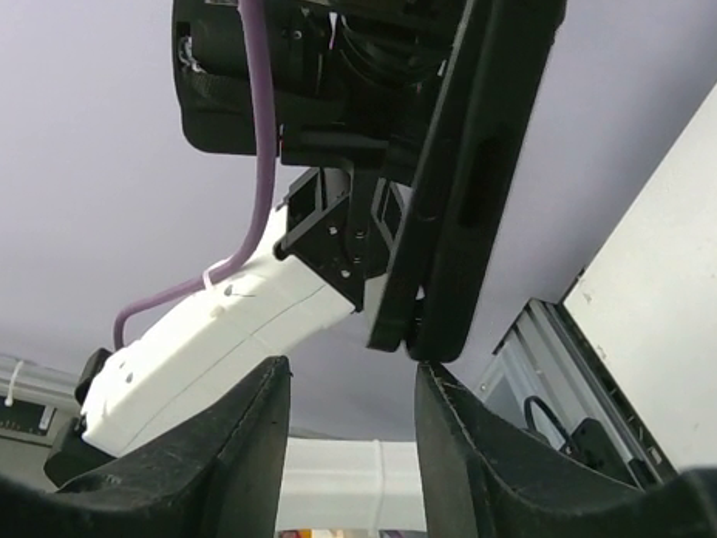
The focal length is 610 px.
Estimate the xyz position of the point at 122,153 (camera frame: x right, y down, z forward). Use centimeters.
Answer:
(-22.3, -10.9, 58.2)

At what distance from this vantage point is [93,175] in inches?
23.24

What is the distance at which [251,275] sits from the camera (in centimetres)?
31.3

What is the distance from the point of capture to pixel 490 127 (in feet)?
0.370

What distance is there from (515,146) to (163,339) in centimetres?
27.4

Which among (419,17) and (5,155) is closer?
(419,17)

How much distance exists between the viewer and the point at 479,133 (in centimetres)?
11.3

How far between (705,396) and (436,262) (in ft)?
1.428

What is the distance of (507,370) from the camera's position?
73.2 centimetres

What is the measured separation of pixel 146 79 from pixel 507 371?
1.659 feet

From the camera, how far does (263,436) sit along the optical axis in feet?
0.354

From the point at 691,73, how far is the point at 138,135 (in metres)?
0.541

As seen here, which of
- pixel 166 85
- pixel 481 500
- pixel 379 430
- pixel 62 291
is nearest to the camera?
pixel 481 500

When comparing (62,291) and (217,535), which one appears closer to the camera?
(217,535)

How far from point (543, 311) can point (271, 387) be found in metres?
0.628

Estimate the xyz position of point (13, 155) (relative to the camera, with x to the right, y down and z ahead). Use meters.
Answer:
(-0.324, -0.106, 0.574)

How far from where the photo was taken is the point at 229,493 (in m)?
0.080

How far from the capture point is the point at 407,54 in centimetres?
22.2

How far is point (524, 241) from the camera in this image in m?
0.688

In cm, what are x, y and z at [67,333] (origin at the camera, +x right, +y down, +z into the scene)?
(-32.8, 7.2, 68.2)

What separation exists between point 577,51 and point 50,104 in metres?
0.491

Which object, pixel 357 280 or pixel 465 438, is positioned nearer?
pixel 465 438

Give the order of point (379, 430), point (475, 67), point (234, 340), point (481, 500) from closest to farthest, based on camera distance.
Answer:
point (481, 500) → point (475, 67) → point (234, 340) → point (379, 430)
